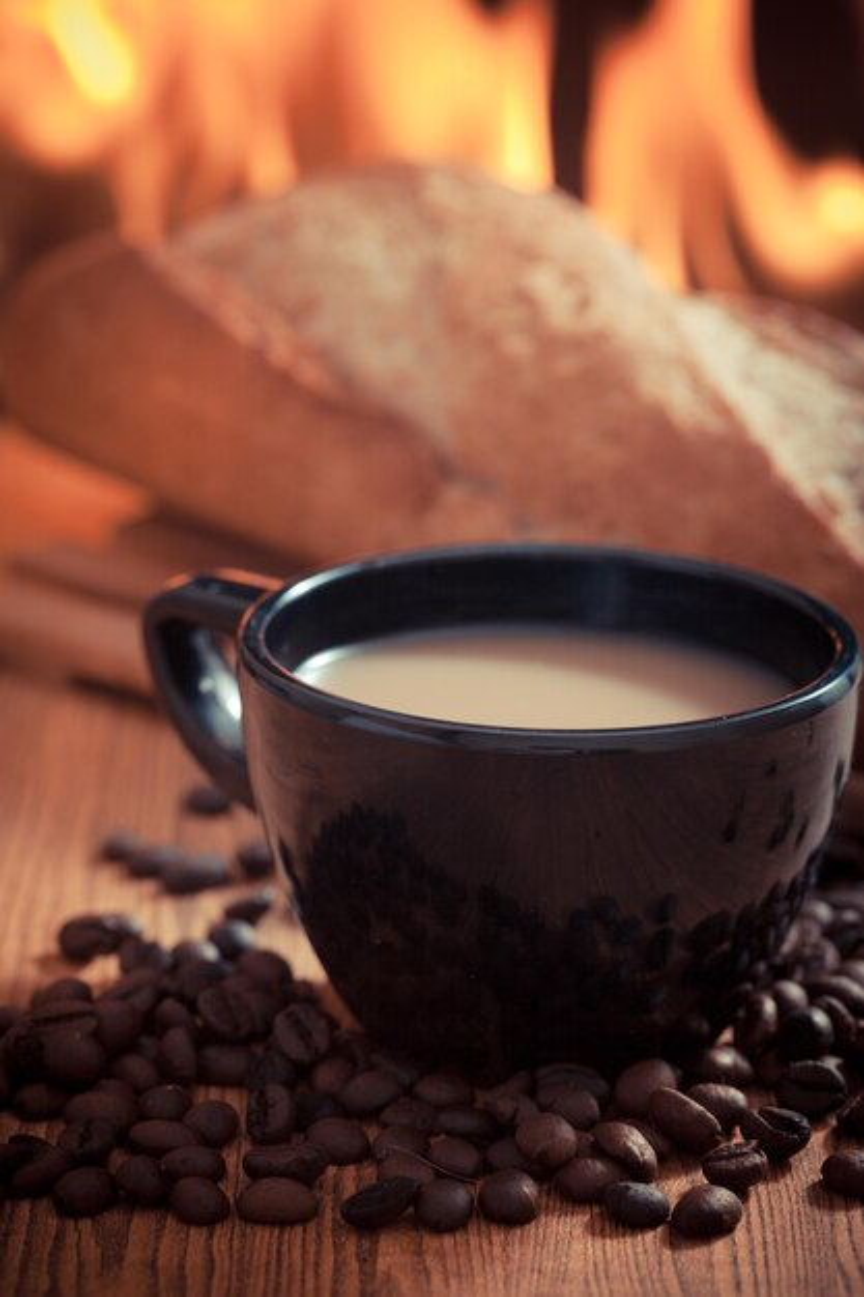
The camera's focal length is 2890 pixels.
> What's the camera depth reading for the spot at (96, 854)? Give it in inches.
18.5 inches from the camera.
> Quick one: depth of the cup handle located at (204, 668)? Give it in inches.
Maybe 17.2 inches.
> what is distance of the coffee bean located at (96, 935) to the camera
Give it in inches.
It's about 17.0 inches away.
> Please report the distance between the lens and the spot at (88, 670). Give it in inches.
21.2 inches from the camera.
